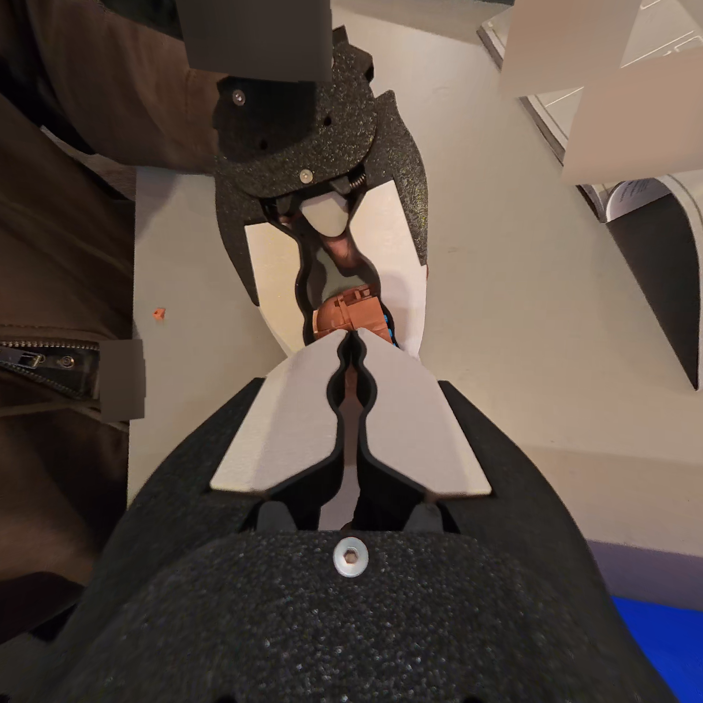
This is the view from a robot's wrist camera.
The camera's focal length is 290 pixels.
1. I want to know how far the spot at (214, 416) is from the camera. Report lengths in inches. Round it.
Approximately 3in
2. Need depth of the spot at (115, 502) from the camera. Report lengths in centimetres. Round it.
Approximately 25cm
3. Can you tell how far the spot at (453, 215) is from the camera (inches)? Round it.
Approximately 9in
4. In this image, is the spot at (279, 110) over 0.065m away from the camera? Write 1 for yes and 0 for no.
1
